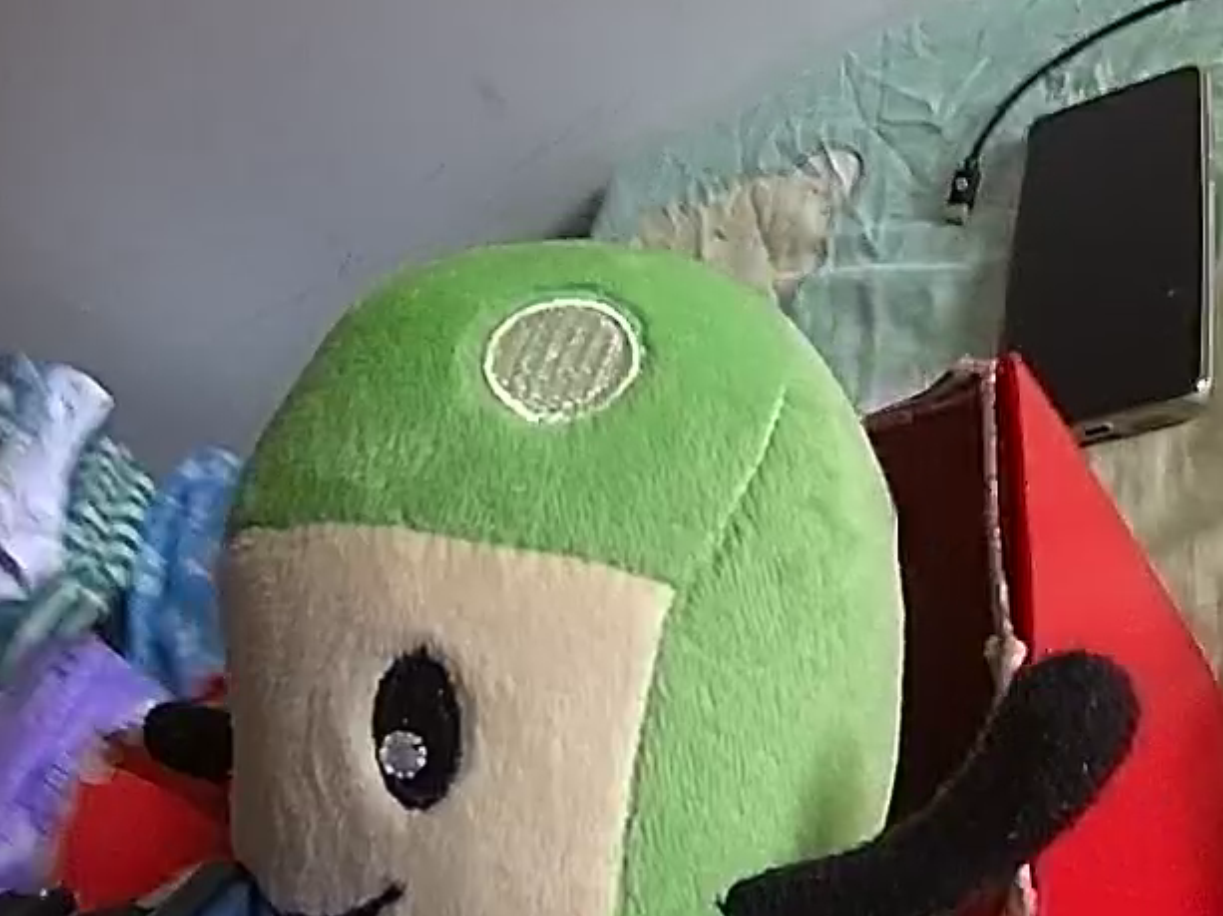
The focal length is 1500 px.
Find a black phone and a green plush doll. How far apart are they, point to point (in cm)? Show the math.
Black phone: pixel (1114, 178), depth ≈ 47.6 cm
Green plush doll: pixel (559, 565), depth ≈ 11.5 cm
Offset in the image plane ≈ 22.7 cm
Depth offset = 47.6 - 11.5 = 36.1 cm
Distance = √(offset in the image plane² + depth offset²) = √(22.7² + 36.1²) = 42.6 cm
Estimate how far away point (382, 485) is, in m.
0.120
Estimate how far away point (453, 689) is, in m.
0.116
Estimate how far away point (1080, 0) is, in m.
0.577
